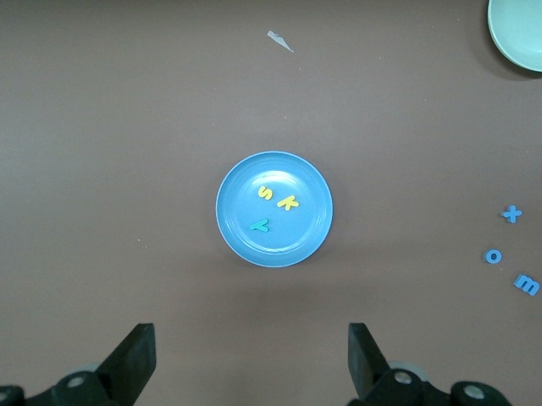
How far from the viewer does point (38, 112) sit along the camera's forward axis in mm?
587

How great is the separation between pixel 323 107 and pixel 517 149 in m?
0.34

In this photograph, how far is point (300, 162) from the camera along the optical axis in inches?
21.61

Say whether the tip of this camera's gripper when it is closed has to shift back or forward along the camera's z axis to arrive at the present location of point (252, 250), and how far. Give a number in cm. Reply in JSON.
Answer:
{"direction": "forward", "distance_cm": 41.0}

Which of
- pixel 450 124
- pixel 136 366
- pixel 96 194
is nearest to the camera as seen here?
pixel 136 366

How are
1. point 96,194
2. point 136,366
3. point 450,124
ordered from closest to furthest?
1. point 136,366
2. point 450,124
3. point 96,194

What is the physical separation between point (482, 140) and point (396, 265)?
256 millimetres

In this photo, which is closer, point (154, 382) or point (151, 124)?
point (151, 124)

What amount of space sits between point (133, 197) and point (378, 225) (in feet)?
1.44

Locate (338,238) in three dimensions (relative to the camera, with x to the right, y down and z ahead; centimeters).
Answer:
(11.4, 5.7, 57.8)

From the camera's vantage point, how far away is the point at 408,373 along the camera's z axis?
105 millimetres

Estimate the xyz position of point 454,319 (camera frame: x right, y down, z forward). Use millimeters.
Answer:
(322, 201, 579)

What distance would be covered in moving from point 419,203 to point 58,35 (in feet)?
2.29

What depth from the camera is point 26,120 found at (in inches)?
23.20

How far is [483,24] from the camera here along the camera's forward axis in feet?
1.76

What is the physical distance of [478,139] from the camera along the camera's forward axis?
551 mm

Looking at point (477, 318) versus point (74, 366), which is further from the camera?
point (74, 366)

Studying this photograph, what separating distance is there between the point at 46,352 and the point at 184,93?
558 millimetres

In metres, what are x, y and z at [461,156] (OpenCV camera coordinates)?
(0.319, -0.085, 0.555)

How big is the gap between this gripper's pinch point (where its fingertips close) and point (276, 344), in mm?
476

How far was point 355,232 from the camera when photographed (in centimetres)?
57.5

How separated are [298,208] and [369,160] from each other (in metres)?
0.15

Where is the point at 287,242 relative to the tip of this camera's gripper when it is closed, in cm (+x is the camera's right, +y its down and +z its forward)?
(3.5, 0.0, 41.0)

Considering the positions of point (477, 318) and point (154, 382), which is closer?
point (477, 318)

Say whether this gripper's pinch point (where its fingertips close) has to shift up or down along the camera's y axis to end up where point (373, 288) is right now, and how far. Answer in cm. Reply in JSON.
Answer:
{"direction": "down", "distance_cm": 8.4}

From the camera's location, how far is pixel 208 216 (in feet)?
1.93

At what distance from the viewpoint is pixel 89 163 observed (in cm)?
59.0
